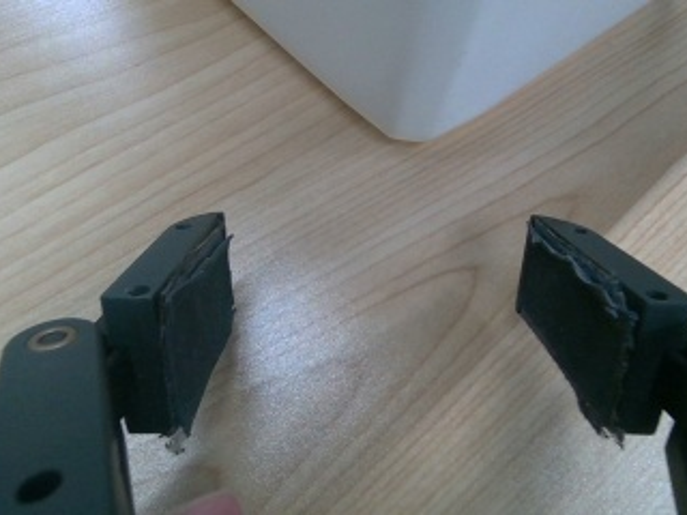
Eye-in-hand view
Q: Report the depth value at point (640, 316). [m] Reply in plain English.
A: The distance between the lens and point (640, 316) is 0.070 meters.
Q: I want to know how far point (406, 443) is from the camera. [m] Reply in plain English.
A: Point (406, 443) has a depth from the camera of 0.101 meters.
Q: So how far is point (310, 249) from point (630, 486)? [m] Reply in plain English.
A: A straight line from point (310, 249) to point (630, 486) would be 0.090 meters long.
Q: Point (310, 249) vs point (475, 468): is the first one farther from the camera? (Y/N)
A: Y
